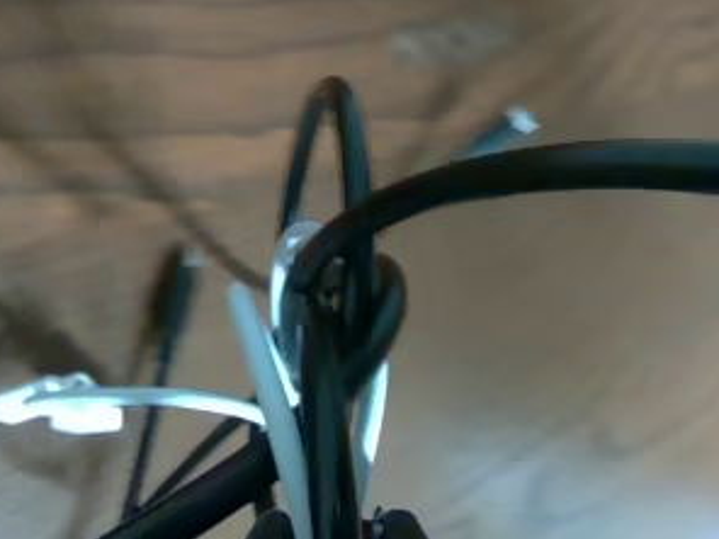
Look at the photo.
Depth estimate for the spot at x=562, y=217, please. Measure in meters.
~0.422 m.
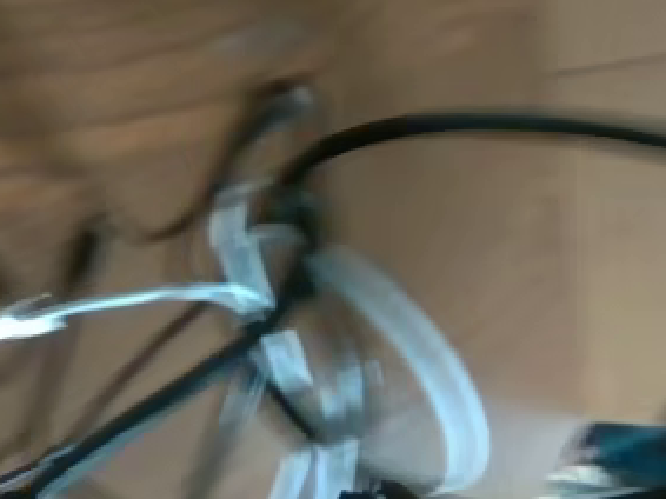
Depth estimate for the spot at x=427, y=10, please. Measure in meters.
~0.615 m.
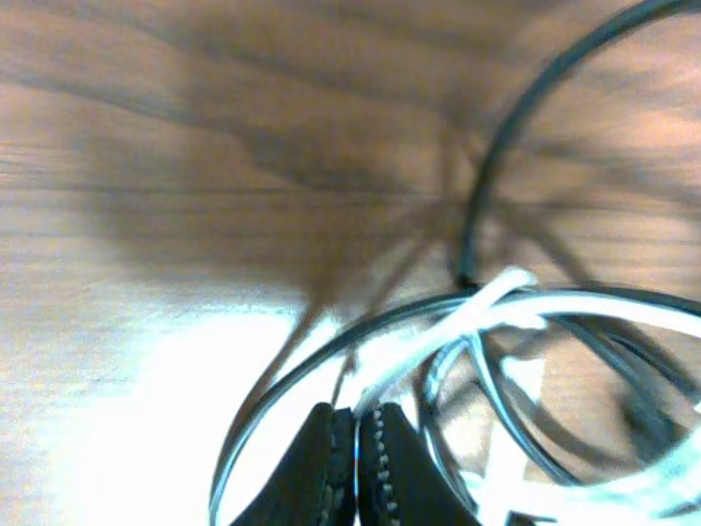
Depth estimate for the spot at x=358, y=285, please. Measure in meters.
~0.114 m.
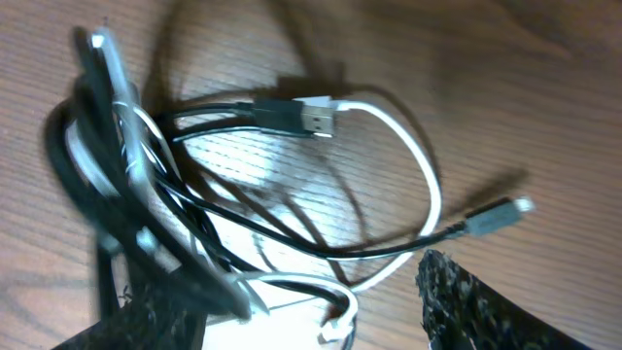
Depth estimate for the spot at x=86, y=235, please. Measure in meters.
~0.183 m.
